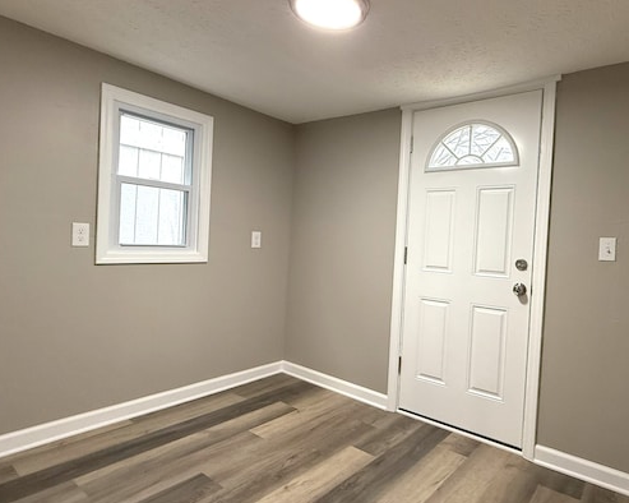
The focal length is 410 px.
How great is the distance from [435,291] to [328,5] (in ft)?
6.08

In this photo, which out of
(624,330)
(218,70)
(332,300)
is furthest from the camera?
(332,300)

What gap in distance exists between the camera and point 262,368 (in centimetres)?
349

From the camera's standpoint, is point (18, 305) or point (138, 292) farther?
point (138, 292)

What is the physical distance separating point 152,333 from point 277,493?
4.46ft

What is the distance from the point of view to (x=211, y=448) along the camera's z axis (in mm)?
2285

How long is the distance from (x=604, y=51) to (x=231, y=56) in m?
1.91

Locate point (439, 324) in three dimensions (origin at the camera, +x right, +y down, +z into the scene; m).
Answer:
(0.86, 0.51, 2.79)

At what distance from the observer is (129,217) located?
8.69 ft

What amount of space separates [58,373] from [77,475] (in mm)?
600

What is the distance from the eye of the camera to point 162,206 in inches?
111

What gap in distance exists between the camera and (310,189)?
3.54m

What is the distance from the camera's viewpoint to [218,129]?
306 cm

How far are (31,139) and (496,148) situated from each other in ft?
8.71

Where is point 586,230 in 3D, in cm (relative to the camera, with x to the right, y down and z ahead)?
(148, -11, 224)

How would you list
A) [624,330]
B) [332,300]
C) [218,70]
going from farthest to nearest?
[332,300] > [218,70] > [624,330]

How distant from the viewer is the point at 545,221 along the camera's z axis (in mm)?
2367

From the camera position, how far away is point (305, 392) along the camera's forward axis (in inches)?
127

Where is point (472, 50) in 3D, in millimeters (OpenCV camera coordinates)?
(800, -1012, 2113)

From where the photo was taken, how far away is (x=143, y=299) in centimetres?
267

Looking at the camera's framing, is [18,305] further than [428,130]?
No

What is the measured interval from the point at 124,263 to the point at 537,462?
2.73 metres

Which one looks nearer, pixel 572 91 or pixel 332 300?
pixel 572 91
